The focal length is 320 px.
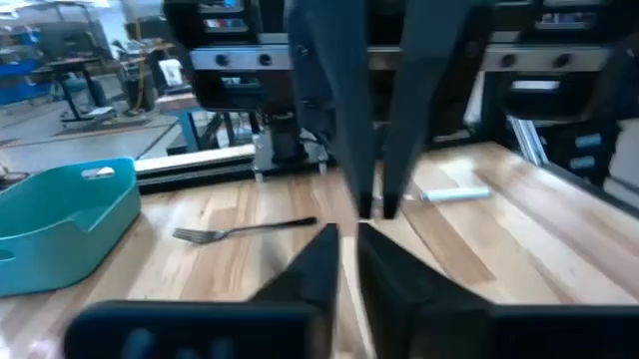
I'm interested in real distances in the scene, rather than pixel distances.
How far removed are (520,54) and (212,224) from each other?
39.5 cm

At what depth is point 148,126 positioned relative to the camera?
435.5cm

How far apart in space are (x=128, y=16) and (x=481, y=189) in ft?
19.06

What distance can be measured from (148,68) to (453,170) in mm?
5615

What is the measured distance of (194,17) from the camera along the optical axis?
5.61 inches

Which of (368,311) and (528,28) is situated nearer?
(368,311)

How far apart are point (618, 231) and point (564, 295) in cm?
12.6

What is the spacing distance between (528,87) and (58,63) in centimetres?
623.8

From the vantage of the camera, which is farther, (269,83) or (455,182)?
(455,182)

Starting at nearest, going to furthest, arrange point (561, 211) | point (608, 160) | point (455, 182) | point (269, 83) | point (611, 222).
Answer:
point (269, 83) < point (611, 222) < point (561, 211) < point (455, 182) < point (608, 160)

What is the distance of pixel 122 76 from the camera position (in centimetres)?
493.7

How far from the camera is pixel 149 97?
5079 mm

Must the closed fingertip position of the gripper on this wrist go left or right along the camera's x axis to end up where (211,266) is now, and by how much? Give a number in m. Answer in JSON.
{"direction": "left", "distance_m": 0.131}

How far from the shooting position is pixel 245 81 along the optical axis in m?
0.17

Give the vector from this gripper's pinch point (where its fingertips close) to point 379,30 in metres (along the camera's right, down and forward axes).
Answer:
(0.014, -0.082, 0.023)

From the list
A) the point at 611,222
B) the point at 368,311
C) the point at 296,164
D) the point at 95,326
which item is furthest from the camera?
the point at 296,164

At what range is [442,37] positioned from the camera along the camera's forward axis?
0.11 metres

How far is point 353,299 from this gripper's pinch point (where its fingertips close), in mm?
202

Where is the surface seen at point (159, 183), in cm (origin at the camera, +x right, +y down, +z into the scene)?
(-27.3, 0.3, 54.1)

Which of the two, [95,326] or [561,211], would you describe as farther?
[561,211]

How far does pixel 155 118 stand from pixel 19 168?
5.714 feet

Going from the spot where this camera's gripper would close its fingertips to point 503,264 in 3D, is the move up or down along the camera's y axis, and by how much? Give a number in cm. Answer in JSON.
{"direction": "down", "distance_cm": 6.0}

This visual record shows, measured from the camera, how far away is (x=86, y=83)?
4.87m

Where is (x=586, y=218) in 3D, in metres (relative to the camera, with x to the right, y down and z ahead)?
(0.293, 0.041, 0.354)

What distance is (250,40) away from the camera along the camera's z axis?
14.8 centimetres

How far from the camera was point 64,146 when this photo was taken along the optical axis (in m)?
3.93

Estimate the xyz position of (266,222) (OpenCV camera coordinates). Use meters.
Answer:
(-0.073, 0.053, 0.423)
